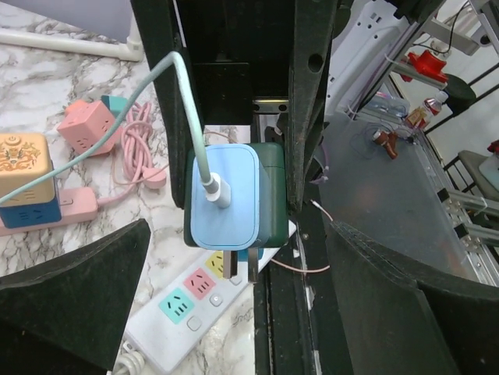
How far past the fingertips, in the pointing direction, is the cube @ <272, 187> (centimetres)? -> 2.2 centimetres
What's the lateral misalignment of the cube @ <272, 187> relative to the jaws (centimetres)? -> Right by 1.7 centimetres
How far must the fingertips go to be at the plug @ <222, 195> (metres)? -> 0.045 metres
